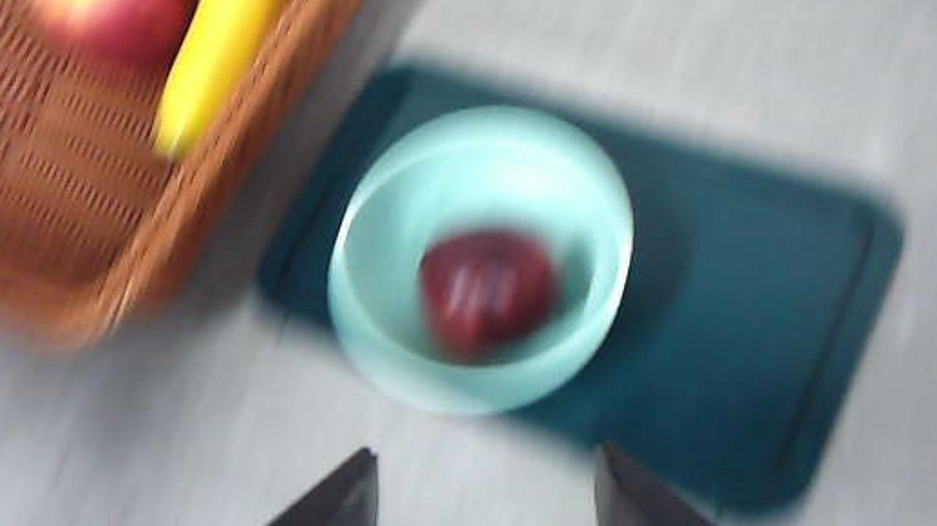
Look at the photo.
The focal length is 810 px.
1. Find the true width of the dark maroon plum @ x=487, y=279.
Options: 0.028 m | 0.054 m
0.054 m
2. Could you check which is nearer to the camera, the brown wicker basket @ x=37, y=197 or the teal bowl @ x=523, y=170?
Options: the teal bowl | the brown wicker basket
the teal bowl
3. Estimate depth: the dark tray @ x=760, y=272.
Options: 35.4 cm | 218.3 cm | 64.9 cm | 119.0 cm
35.4 cm
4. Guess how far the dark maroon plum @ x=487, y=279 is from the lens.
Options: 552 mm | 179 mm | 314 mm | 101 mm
314 mm
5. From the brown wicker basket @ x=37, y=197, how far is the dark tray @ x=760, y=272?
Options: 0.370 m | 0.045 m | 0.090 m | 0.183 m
0.370 m
